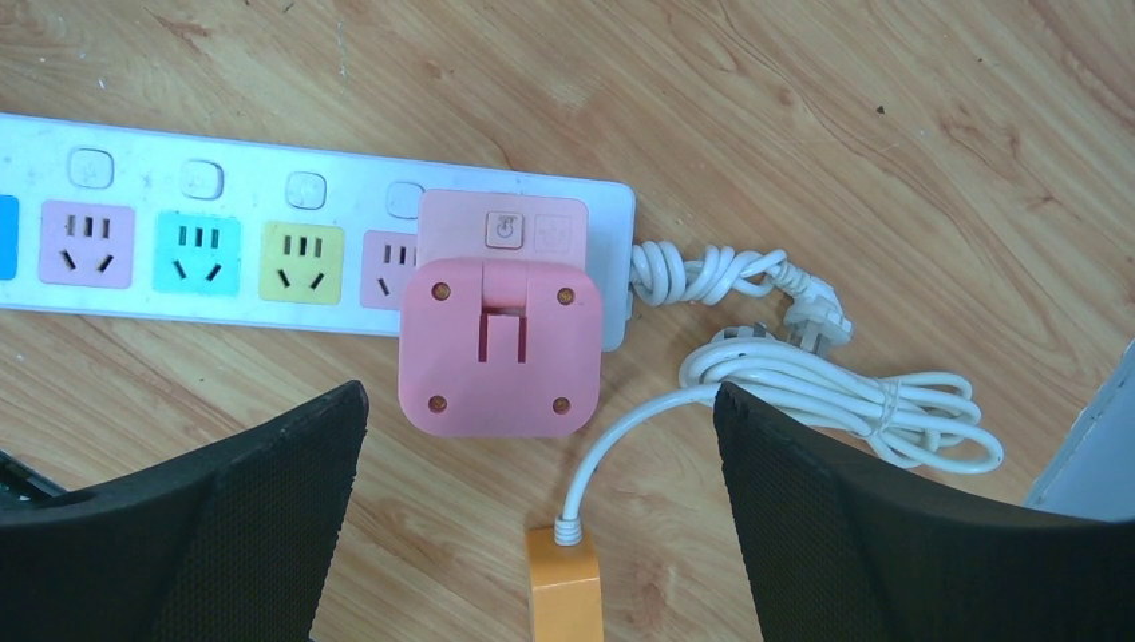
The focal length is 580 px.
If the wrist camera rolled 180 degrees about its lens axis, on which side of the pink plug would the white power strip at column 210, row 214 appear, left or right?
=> right
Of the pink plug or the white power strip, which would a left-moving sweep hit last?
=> the white power strip
